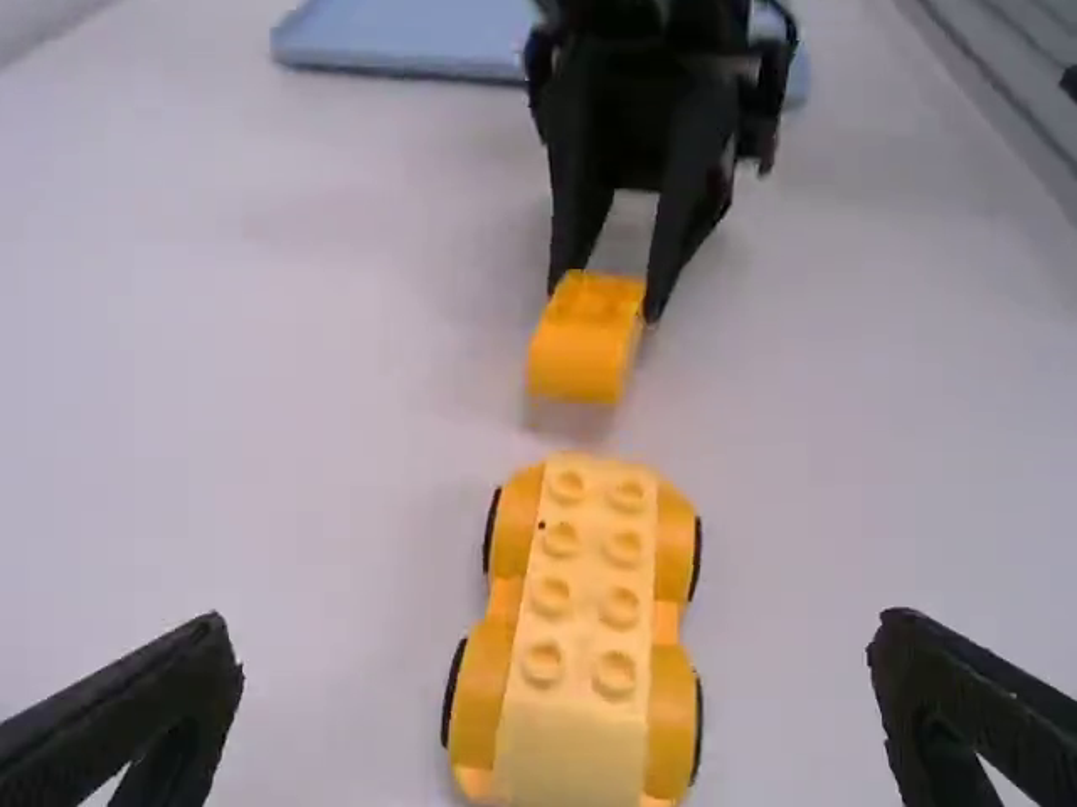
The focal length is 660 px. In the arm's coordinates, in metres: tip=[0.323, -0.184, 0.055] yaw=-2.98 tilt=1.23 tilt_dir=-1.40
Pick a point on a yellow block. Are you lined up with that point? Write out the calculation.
Yellow block: at (584, 340)
Where the gripper would land if lowered vertically: (561, 767)
Offset right in the picture ≈ 0.009 m
Offset up in the picture ≈ 0.130 m
Picture right, in the arm's axes = (cos(yaw), sin(yaw)) = (cos(-2.98), sin(-2.98)) = (-0.987, -0.161)
Picture up, in the arm's axes = (-sin(yaw), cos(yaw)) = (0.161, -0.987)
Move = offset right × picture right + offset up × picture up = 0.009 × (-0.987, -0.161) + 0.130 × (0.161, -0.987) = (0.012, -0.130) m
Goal = tip + move = (0.323, -0.184) + (0.012, -0.130) = (0.335, -0.314) m
Length of the move = √(0.012² + (-0.130)²) = 0.131 m
Lined up (within 0.02 m)? 0.131 ≥ 0.02, so no
